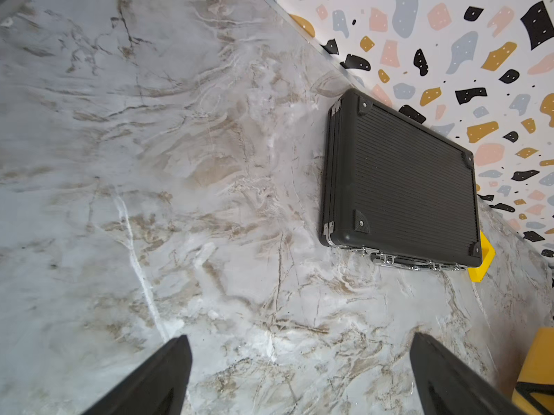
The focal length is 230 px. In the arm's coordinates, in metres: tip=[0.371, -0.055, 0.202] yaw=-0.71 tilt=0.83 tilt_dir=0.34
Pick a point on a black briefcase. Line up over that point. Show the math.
Black briefcase: pixel (399, 192)
Going straight down, the gripper lands at: (221, 301)
Offset right in the image ~ 0.214 m
Offset up in the image ~ 0.128 m
Image right, in the arm's axes = (cos(yaw), sin(yaw)) = (cos(-0.71), sin(-0.71)) = (0.758, -0.652)
Image up, in the arm's axes = (-sin(yaw), cos(yaw)) = (0.652, 0.758)
Move = offset right * image right + offset up * image up = 0.214 * (0.758, -0.652) + 0.128 * (0.652, 0.758) = (0.246, -0.043) m
Target = tip + move = (0.371, -0.055) + (0.246, -0.043) = (0.617, -0.098) m
Distance to move = sqrt(0.246**2 + (-0.043)**2) = 0.250 m
Already lined up (within 0.02 m)? 0.250 >= 0.02, so no
